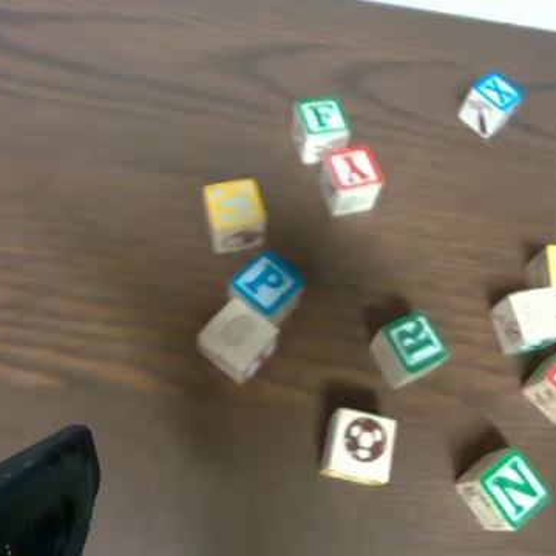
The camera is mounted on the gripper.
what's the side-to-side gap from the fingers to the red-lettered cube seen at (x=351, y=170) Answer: right by 0.4 inches
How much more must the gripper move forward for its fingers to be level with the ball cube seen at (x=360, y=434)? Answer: about 4.6 inches
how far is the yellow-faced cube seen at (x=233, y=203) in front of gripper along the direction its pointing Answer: about 8.3 inches
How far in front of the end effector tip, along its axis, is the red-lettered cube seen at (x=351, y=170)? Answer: about 9.5 inches
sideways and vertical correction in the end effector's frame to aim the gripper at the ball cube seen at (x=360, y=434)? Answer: right by 0.5 inches, down by 4.1 inches
